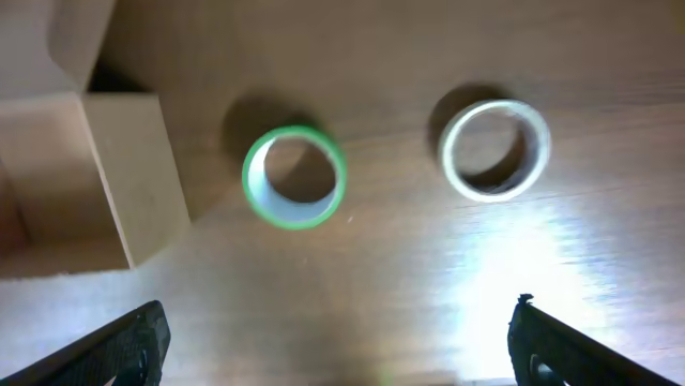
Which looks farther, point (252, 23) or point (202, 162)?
point (202, 162)

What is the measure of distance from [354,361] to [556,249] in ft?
0.84

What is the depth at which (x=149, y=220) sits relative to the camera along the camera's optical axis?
29.6 cm

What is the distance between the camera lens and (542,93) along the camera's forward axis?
31.5 cm

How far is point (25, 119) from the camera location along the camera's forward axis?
1.115 feet

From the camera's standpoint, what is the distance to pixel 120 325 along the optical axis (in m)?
0.08

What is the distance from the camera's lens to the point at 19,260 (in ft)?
1.05

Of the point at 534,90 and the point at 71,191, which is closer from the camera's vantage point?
the point at 534,90

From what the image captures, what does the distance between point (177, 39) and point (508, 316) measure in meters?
0.44

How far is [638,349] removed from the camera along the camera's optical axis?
390 mm

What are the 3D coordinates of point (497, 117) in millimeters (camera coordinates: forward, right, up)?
(323, 147, 70)

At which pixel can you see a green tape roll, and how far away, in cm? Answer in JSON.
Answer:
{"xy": [293, 177], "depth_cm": 34.8}

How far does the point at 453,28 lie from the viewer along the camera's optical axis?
0.991ft

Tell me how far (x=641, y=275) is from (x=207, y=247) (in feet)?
1.52

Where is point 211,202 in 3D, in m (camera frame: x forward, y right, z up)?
(0.360, -0.132, -0.010)

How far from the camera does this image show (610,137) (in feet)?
1.06

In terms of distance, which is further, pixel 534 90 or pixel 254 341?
pixel 254 341

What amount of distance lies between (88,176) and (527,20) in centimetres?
44.5

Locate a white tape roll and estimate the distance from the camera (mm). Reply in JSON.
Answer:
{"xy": [496, 149], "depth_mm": 331}
